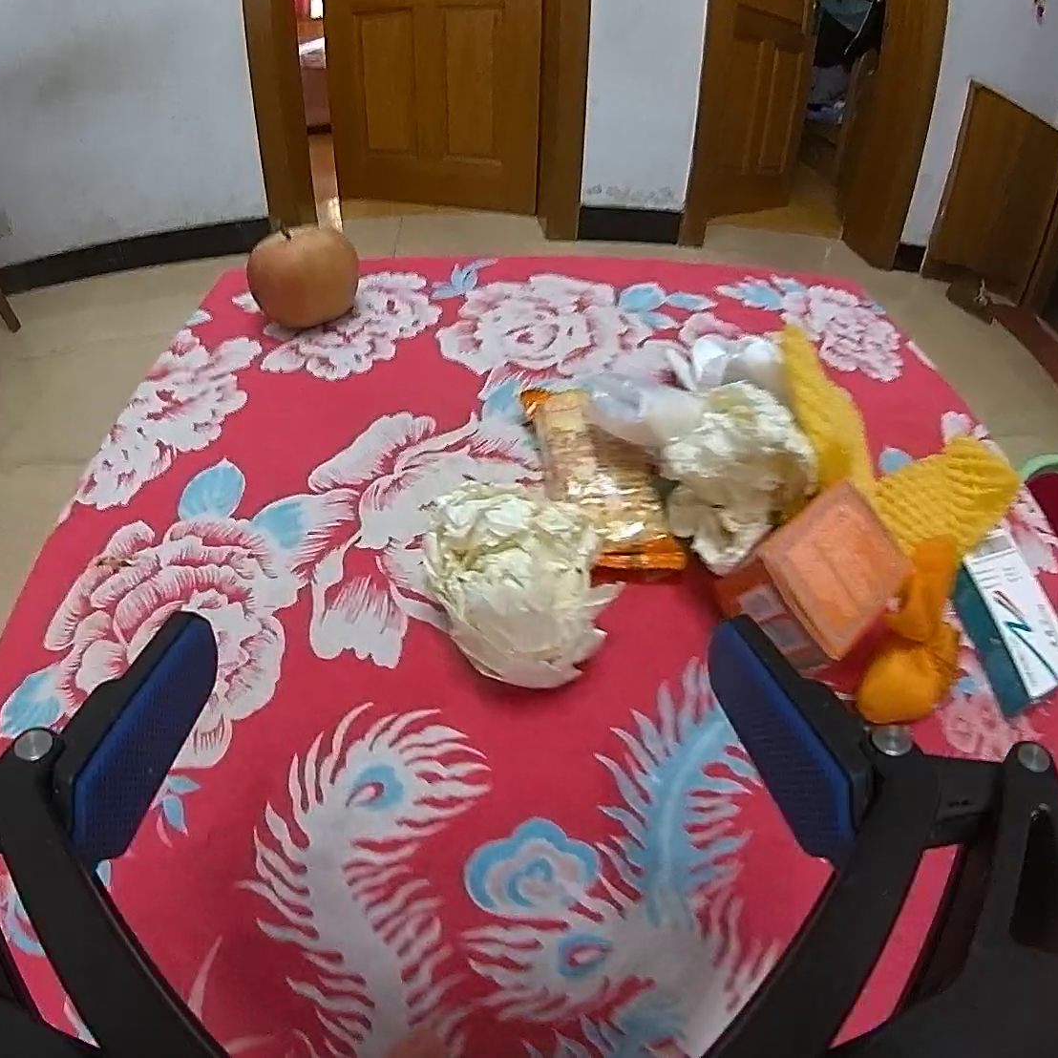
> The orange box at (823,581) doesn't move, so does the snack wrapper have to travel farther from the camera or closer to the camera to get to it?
Closer
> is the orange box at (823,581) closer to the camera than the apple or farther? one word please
Closer
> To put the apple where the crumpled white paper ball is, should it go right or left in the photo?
Right
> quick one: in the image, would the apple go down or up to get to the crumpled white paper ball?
Down
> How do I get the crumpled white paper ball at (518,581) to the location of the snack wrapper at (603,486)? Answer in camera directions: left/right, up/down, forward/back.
Right: 2 inches, then up: 1 inch, then forward: 2 inches
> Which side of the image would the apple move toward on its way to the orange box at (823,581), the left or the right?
Right
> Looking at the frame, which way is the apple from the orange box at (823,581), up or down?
Up
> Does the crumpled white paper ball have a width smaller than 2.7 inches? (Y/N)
Y
